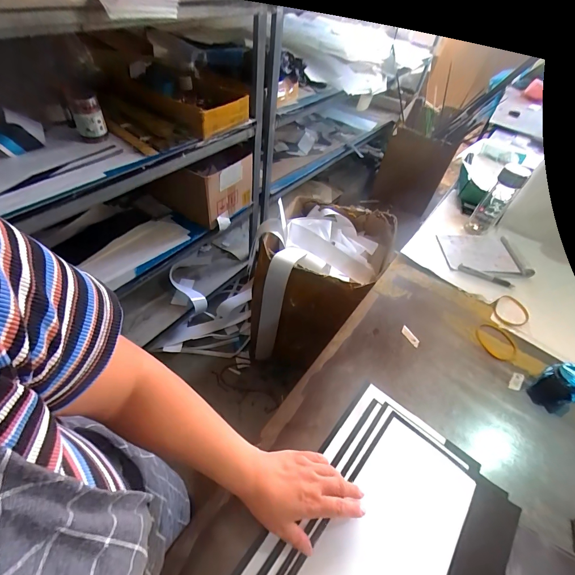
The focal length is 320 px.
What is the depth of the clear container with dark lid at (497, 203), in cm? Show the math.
Edge pixels: (521, 165), (472, 233)
True size ≈ 23.5 cm
Size in the image = sqrt((521 - 472)^2 + (233 - 165)^2) = 84 px
Distance = focal length * true size / size in the image = 320 * 23.5 / 84 = 89.5 cm
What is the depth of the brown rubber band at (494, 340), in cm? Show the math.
Edge pixels: (482, 324), (512, 361)
True size ≈ 10.3 cm
Size in the image = sqrt((512 - 482)^2 + (361 - 324)^2) = 48 px
Distance = focal length * true size / size in the image = 320 * 10.3 / 48 = 68.7 cm
